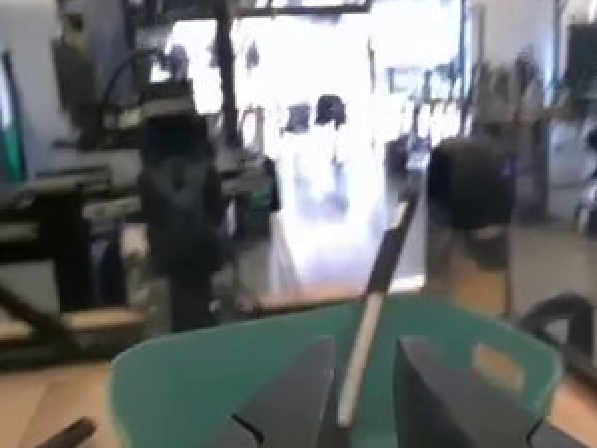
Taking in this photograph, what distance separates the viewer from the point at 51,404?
661mm

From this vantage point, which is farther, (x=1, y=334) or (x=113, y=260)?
(x=113, y=260)

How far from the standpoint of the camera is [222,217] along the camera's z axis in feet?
1.996

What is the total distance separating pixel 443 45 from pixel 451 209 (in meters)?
4.664

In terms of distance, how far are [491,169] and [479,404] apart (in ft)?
1.660

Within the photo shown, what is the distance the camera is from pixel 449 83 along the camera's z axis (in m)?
4.965

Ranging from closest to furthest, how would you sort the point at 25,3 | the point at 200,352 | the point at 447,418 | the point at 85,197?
the point at 447,418 → the point at 200,352 → the point at 85,197 → the point at 25,3

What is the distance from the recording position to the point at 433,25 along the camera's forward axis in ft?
16.141

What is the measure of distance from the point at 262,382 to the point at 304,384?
0.439m

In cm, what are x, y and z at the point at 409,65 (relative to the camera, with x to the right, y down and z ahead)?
(83.8, -119.3, 496.4)

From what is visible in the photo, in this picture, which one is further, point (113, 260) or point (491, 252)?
point (113, 260)

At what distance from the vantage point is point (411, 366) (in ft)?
0.300

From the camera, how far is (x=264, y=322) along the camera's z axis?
504 mm

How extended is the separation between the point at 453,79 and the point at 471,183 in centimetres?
463.6

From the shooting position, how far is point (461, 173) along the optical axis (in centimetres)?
55.9

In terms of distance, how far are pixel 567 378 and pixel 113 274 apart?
0.891 m

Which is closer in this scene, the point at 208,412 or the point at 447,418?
the point at 447,418

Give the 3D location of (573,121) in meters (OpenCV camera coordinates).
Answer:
(1.950, -0.722, 4.598)

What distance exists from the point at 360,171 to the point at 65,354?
435.4 cm

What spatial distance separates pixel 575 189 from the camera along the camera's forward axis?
463.0 centimetres

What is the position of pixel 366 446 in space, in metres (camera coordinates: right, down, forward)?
(0.054, 0.176, 0.508)

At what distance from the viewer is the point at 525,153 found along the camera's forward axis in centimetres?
479.1

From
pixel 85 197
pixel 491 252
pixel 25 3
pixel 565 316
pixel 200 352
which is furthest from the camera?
pixel 25 3
